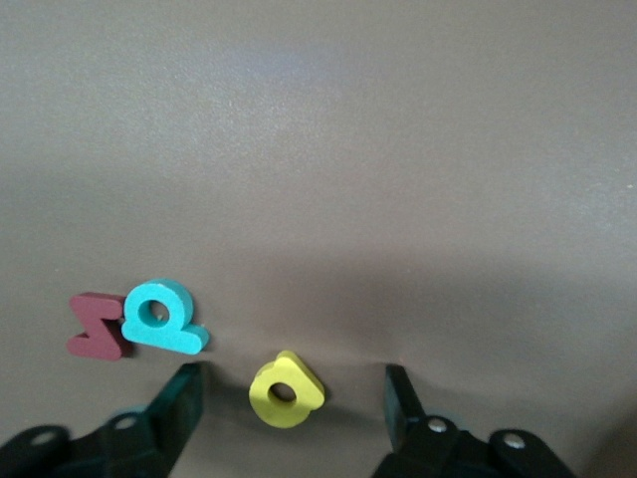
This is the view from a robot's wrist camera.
How far is the teal round-bowled letter at (160,317) from me, looking through this camera? No need to be exact.
around 152 millimeters
What's the camera's distance to the point at (55,312)? No need to be exact.
around 155 millimeters
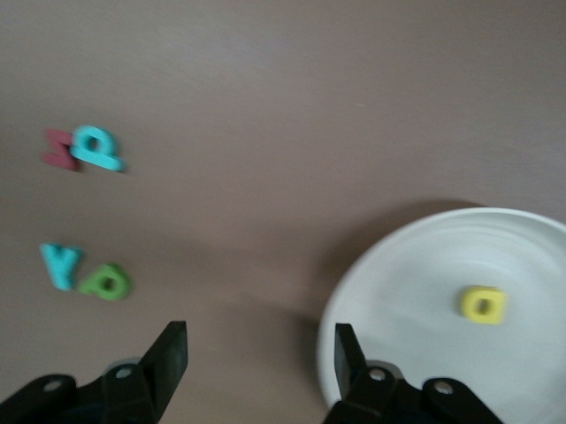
How far is the beige plate at (416,256) from me, looking through this camera? No need to be exact.
around 230 millimeters
What's the camera's distance to the point at (517,133)? No need to be exact.
around 219 millimeters
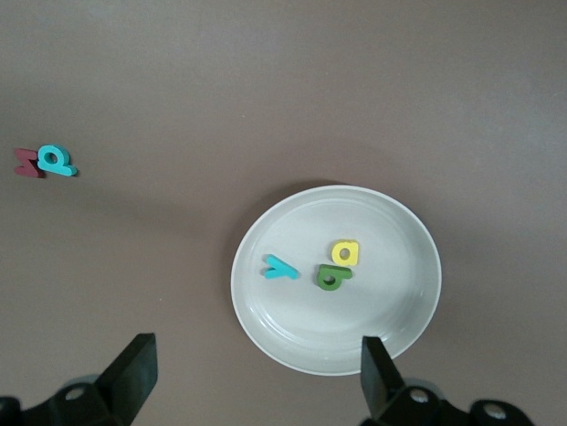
How far is the beige plate at (402,315) from me, looking through this camera? No need to be exact.
around 355 millimeters
What's the camera's distance to the point at (153,106)? No need to be exact.
around 315 millimeters
